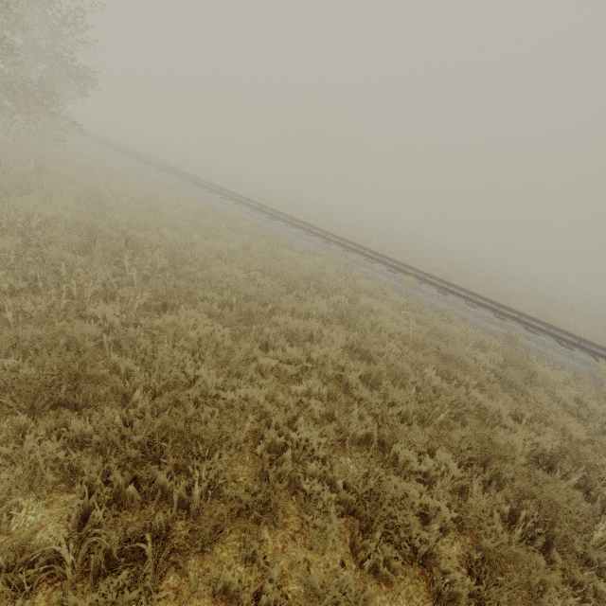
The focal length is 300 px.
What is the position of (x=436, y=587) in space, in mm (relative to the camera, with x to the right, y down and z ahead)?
(1287, 2733, 2910)

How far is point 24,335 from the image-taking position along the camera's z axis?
390 cm

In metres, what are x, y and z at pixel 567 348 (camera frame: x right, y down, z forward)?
(9.03, 1.57, 10.34)

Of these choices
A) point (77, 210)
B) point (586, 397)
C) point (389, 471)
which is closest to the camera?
point (389, 471)

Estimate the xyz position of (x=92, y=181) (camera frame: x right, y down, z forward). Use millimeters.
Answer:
(-8784, -5073, 12633)

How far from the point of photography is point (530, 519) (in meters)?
3.76

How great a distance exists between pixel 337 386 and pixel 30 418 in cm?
420

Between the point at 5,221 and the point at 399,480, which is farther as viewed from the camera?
the point at 5,221

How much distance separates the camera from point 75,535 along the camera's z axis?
254 cm

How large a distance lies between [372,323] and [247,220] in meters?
8.47

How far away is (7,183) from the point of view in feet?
25.9

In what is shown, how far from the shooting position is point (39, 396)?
3186mm

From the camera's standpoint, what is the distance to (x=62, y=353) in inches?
149

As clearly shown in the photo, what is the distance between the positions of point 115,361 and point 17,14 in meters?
9.60

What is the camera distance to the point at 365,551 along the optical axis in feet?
9.25

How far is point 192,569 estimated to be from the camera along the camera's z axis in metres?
2.57

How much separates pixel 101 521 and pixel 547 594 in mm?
3920

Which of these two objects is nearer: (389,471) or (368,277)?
(389,471)

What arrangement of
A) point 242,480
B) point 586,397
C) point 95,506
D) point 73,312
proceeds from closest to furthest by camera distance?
point 95,506, point 242,480, point 73,312, point 586,397

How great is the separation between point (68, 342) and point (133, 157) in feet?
64.4

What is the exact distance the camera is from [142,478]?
115 inches

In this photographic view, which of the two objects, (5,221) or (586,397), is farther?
(586,397)
